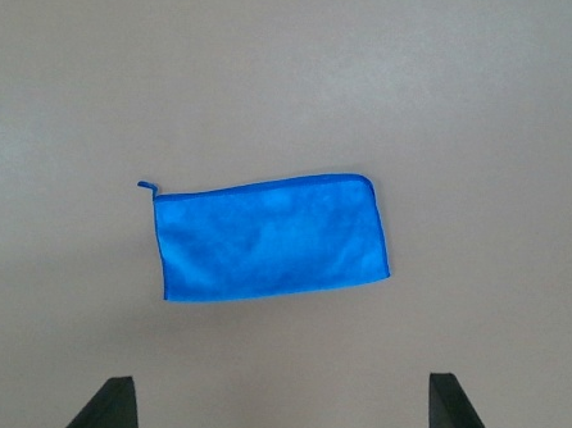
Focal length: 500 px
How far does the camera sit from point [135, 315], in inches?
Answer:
27.5 inches
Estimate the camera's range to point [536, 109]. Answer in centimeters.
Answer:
61.1 centimeters
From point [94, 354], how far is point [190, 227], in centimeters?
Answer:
23.0 centimeters
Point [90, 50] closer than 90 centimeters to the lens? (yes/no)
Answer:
Yes
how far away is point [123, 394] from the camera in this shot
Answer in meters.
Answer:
0.144 meters
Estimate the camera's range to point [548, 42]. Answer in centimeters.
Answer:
59.7 centimeters
